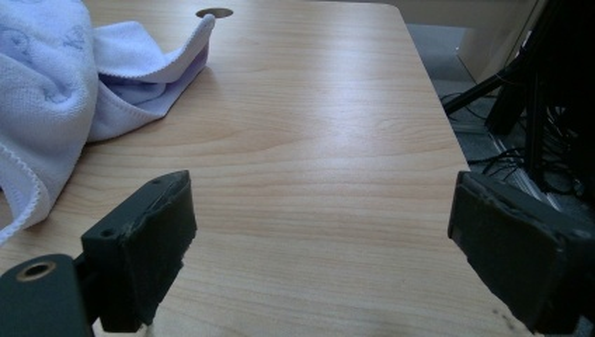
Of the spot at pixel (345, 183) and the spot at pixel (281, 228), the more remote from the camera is the spot at pixel (345, 183).
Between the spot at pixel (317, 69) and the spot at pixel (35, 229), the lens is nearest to the spot at pixel (35, 229).
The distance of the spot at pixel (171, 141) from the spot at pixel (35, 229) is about 8 centimetres.
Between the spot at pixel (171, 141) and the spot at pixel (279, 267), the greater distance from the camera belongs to the spot at pixel (171, 141).
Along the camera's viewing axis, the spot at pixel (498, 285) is 8 centimetres out.
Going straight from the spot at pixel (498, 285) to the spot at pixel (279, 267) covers 8 centimetres.
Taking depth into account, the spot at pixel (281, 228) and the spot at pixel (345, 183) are 5 centimetres apart.
